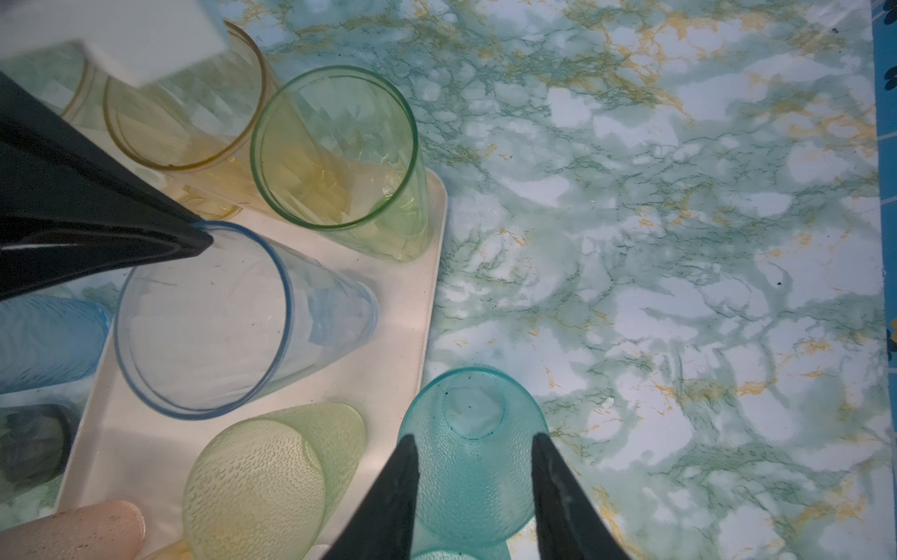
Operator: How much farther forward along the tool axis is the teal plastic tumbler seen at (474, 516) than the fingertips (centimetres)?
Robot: 2.7 cm
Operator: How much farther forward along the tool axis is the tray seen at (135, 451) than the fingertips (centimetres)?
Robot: 10.8 cm
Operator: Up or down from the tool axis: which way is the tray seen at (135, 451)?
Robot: down
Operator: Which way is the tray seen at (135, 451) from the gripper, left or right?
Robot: left
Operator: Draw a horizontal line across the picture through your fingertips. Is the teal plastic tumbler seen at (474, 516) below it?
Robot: yes
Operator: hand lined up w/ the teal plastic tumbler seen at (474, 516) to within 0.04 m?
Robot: no
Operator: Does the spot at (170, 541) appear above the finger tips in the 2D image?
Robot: no
